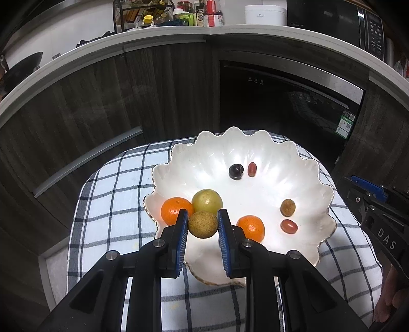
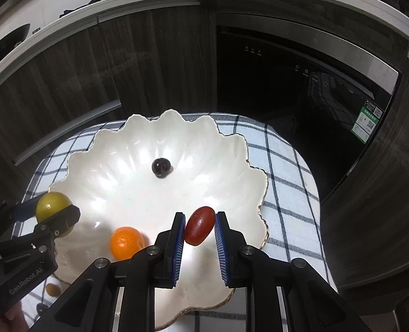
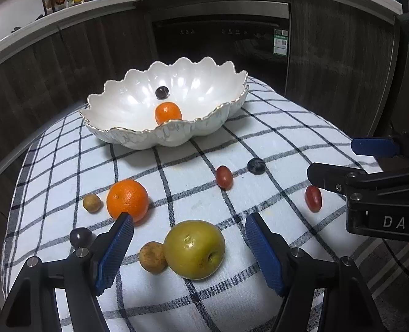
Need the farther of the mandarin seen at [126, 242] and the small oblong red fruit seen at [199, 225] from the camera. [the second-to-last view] The mandarin
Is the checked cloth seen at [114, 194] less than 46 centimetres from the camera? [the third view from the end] Yep
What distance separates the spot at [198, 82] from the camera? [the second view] Approximately 69.0 centimetres
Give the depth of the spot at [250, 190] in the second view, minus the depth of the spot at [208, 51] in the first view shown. -37.3 centimetres
